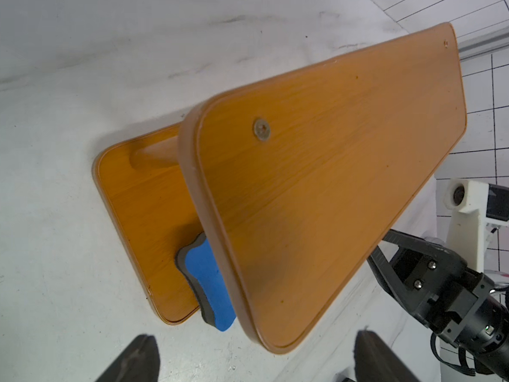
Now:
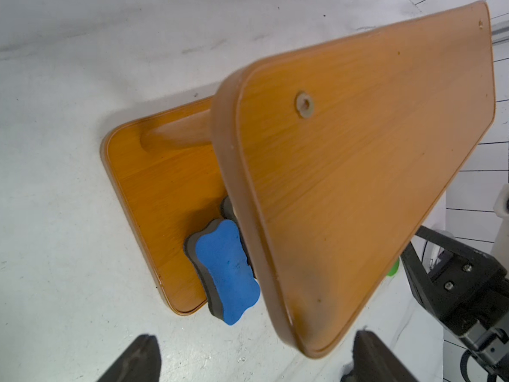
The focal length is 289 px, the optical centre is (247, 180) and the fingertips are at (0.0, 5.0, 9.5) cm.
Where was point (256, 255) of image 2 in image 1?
[221, 262]
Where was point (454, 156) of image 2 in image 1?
[422, 166]
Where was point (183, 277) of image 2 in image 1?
[172, 288]
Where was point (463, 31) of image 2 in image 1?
[427, 51]
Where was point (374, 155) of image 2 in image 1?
[334, 170]
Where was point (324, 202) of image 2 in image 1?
[285, 213]
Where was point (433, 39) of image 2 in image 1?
[393, 62]
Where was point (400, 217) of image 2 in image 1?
[365, 223]
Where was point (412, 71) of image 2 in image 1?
[372, 92]
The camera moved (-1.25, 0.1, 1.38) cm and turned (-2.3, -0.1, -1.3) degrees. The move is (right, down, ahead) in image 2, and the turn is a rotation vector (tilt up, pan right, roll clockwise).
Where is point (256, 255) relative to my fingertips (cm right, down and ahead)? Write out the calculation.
In image 1: (221, 262)
Lens distortion: small
With the camera's turn undone = (221, 262) rotated by (2.3, 0.1, 1.3) degrees = (220, 249)
Shift in x = 220 - 256 = -36 px
Pixels from centre = 220 - 247 = -27 px
Depth = (focal length * move right - pixels from centre * move ahead) / shift = (289 * (-1.25) - (-27) * 1.38) / (-36) = (-361.25 - (-37.26)) / (-36) = -323.99 / (-36) = 9.0 cm
Right of the camera = (x - centre x) * depth / focal length = (256 - 247) * 9.0 / 289 = 0.3 cm
Down from the camera = (y - centre y) * depth / focal length = (255 - 180) * 9.0 / 289 = 2.3 cm
From the fingertips = (right, down, depth) - fingertips = (0.3, 2.3, 9.0) - (0.0, 5.0, 9.5) = (0.3, -2.7, -0.5) cm
If I closed now, would that point be between the fingertips? no
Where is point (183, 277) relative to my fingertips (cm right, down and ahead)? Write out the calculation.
In image 1: (172, 288)
Lens distortion: small
With the camera's turn undone = (172, 288) rotated by (2.3, 0.1, 1.3) degrees = (171, 273)
Shift in x = 171 - 183 = -12 px
Pixels from centre = 171 - 247 = -76 px
Depth = (focal length * move right - pixels from centre * move ahead) / shift = (289 * (-1.25) - (-76) * 1.38) / (-12) = (-361.25 - (-104.88)) / (-12) = -256.37 / (-12) = 21.4 cm
Right of the camera: about -4.8 cm
Down from the camera: about 6.7 cm
From the fingertips = (right, down, depth) - fingertips = (-4.8, 6.7, 21.4) - (0.0, 5.0, 9.5) = (-4.8, 1.7, 11.9) cm
If I closed now, would that point be between the fingertips? no
